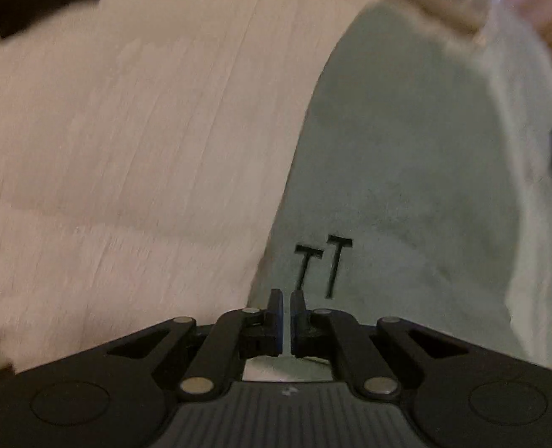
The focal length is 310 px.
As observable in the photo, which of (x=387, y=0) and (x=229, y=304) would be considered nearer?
(x=229, y=304)

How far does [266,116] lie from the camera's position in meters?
0.38

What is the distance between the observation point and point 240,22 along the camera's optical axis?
0.40m

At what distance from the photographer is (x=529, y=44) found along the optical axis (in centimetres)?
76.2

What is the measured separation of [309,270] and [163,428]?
29.5 centimetres

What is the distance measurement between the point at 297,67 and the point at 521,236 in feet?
1.74

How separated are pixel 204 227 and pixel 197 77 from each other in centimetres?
19.4

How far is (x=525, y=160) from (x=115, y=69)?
0.83m

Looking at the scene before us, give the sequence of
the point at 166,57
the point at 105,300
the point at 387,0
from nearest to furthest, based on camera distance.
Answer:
the point at 105,300 < the point at 166,57 < the point at 387,0

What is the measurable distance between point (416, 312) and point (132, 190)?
0.37 m

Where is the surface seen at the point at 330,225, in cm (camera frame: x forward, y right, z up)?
(35.7, 6.2, -0.2)

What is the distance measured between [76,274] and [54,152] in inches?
5.62

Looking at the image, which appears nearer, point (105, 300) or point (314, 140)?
point (105, 300)

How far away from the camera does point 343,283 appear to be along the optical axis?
1.125ft

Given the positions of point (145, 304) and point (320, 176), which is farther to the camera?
point (320, 176)

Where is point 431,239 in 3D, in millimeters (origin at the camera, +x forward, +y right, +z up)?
(401, 216, -21)

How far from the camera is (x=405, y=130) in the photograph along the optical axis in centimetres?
44.2

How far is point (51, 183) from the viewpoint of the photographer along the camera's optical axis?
0.922 ft

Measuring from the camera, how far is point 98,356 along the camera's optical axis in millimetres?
67

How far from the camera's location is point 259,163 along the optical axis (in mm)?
360

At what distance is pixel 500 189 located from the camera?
1.621 feet

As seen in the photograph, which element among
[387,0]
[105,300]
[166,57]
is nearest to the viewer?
[105,300]

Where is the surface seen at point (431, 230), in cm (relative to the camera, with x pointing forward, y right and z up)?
(40.4, 21.7, -0.9)
